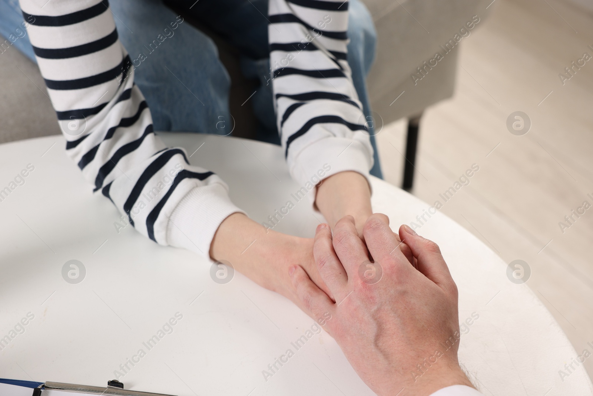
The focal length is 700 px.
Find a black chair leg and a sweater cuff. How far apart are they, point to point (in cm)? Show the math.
Black chair leg: pixel (411, 152), depth ~ 131.7 cm
Sweater cuff: pixel (330, 161), depth ~ 71.0 cm
Difference across the image ~ 18.7 cm
Depth difference = 131.7 - 71.0 = 60.7 cm
Total distance = sqrt(difference across the image**2 + depth difference**2) = sqrt(18.7**2 + 60.7**2) = 63.5 cm
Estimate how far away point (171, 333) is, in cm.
59.2
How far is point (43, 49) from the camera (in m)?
0.660
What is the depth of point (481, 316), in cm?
61.3
